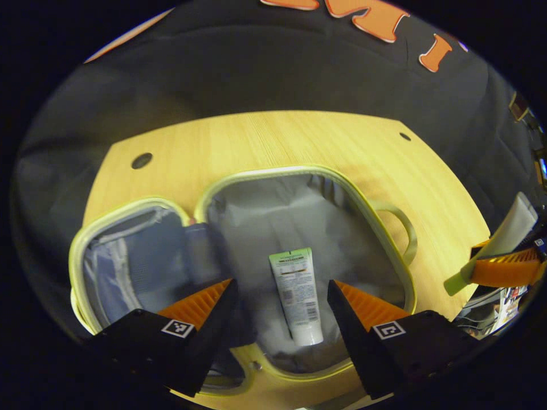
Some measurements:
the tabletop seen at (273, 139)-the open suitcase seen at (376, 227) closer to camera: the open suitcase
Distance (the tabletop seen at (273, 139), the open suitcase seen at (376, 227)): 315 mm
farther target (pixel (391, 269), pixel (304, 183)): pixel (304, 183)
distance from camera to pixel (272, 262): 240 mm
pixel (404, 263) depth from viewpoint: 184 mm
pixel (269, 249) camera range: 260 mm
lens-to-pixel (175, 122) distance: 399 mm
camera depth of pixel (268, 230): 275 mm
